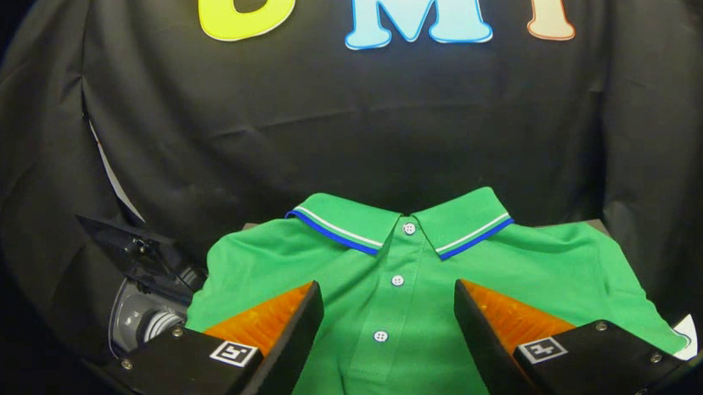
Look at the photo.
<question>Depth-wise, the black cloth wall at <386, 126> or the green polo shirt at <393, 329>: which comes first?
[A] the green polo shirt
[B] the black cloth wall</question>
<answer>A</answer>
<question>nearer the camera? the point at <441, 322> or the point at <459, 52>
[A] the point at <459, 52>
[B] the point at <441, 322></question>
<answer>B</answer>
<question>What's the camera's distance to the point at <542, 296>?
[A] 5.9 inches
[B] 19.3 inches
[C] 35.0 inches
[D] 10.7 inches</question>
<answer>A</answer>
<question>Okay, the point at <604, 30> versus the point at <543, 222>: which one's closer to the camera?
[A] the point at <604, 30>
[B] the point at <543, 222></question>
<answer>A</answer>
<question>distance from camera to the point at <200, 170>?
[A] 29.9 inches
[B] 121.2 inches
[C] 76.0 inches
[D] 47.7 inches</question>
<answer>A</answer>
<question>i need the depth for the point at <283, 206>
[A] 13.6 inches
[B] 33.6 inches
[C] 52.8 inches
[D] 21.4 inches</question>
<answer>B</answer>
<question>Kindly provide the distance between the green polo shirt at <393, 329> and the black cloth wall at <386, 126>.
[A] 24.0 inches
[B] 16.4 inches</question>
<answer>A</answer>
